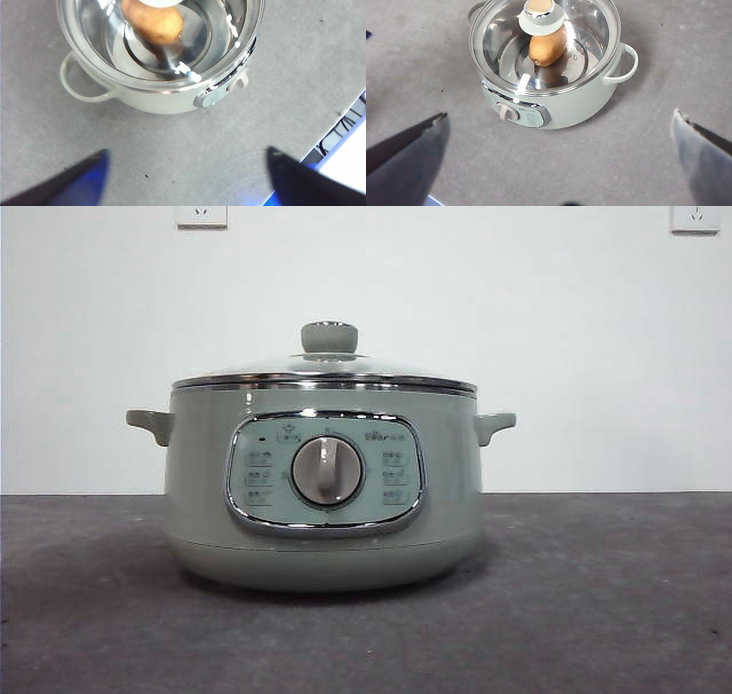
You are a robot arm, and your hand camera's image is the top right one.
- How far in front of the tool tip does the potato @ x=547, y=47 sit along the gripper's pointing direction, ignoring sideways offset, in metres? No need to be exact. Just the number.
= 0.39
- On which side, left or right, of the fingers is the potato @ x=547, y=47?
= left
